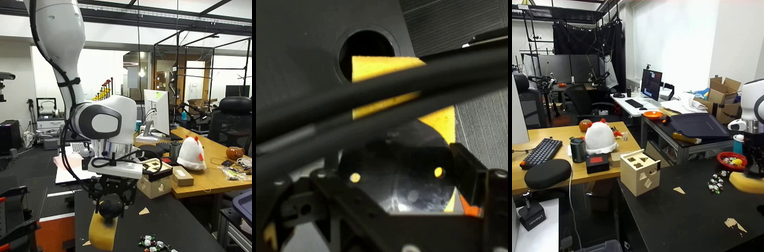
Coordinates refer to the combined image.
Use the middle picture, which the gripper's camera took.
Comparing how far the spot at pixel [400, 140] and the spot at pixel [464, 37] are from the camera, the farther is the spot at pixel [464, 37].
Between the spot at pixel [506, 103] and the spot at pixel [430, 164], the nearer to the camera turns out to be the spot at pixel [430, 164].
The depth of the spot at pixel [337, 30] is 32 cm.
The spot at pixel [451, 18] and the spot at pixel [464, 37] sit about 11 cm from each other.
